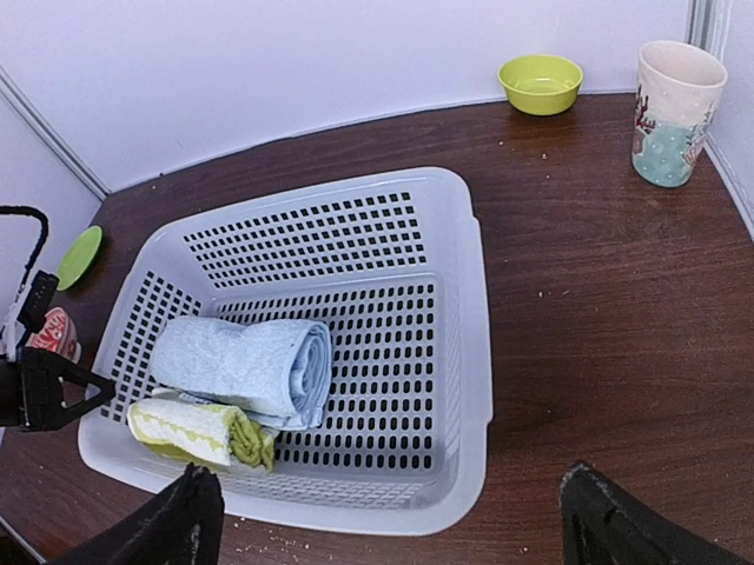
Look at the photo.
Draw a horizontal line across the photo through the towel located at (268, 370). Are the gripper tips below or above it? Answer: below
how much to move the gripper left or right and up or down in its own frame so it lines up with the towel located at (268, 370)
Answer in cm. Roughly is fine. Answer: left 9cm and down 10cm
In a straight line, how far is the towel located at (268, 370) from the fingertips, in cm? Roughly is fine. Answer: approx. 24cm
